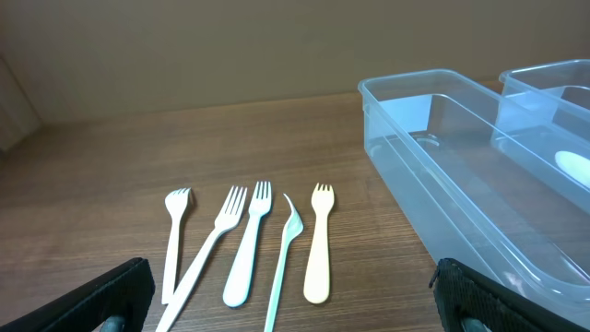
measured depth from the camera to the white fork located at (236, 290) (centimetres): 26.6
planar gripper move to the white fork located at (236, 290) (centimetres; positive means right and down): (-5.2, 14.4)
